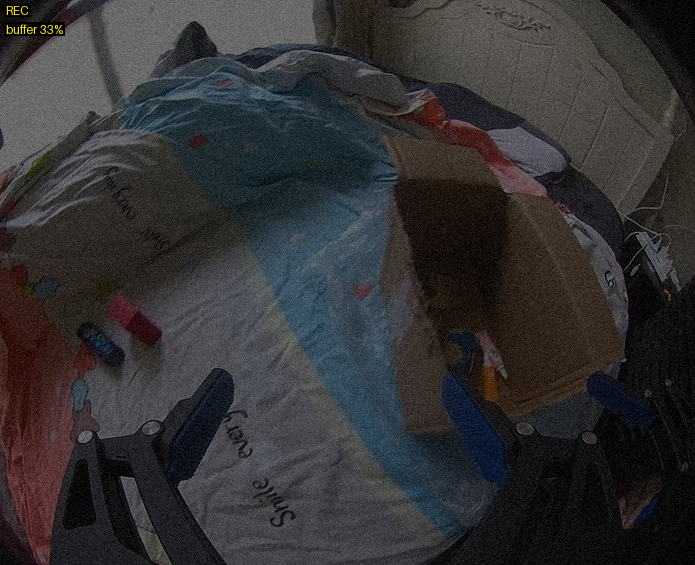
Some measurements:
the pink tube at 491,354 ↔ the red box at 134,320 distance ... 48.8 centimeters
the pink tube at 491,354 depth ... 30.8 centimeters
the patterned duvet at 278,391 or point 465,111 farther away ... Point 465,111
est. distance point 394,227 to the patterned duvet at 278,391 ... 23.3 centimeters
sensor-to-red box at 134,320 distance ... 29.5 centimeters
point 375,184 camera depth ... 49.1 centimeters
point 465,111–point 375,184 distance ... 56.3 centimeters
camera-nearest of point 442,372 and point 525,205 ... Point 442,372
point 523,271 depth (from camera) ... 26.8 centimeters
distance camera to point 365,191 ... 48.0 centimeters
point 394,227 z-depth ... 25.1 centimeters
